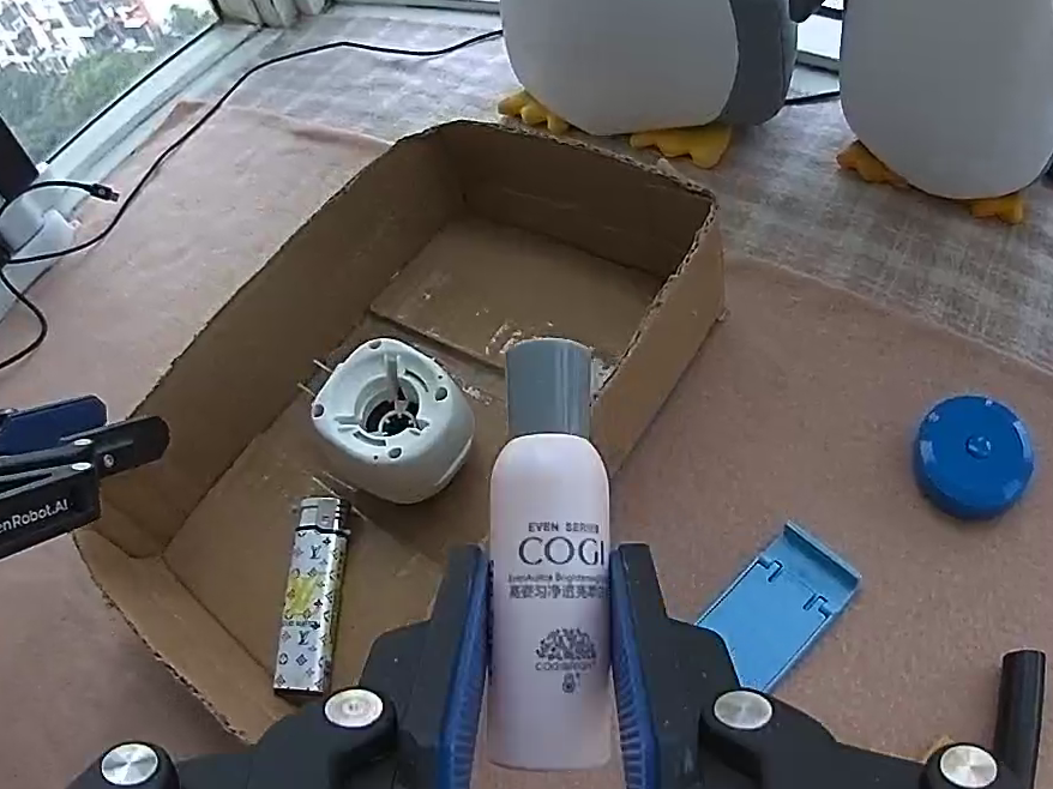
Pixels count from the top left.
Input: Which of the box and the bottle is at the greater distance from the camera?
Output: The box
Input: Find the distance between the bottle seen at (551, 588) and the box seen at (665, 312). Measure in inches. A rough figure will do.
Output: ~6 inches
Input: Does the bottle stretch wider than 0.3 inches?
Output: Yes
